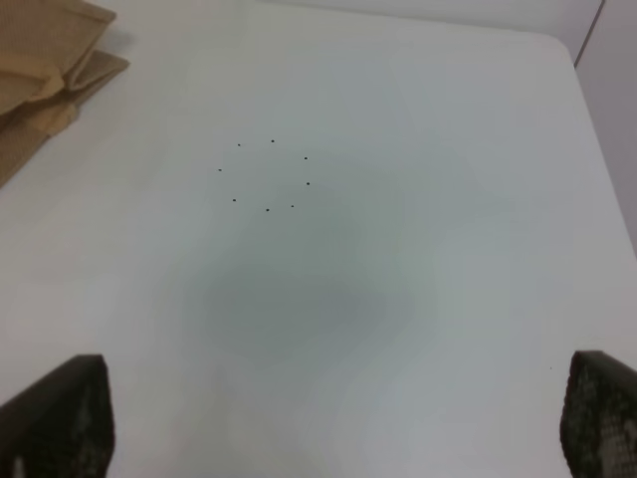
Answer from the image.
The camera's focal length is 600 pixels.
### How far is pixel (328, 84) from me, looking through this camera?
Around 616 millimeters.

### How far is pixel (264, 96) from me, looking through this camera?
Around 599 millimeters.

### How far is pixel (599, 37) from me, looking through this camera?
Around 698 millimeters.

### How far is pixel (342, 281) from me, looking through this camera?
Around 450 millimeters.

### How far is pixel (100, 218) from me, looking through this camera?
Around 481 millimeters.

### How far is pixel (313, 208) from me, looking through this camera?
Around 499 millimeters.

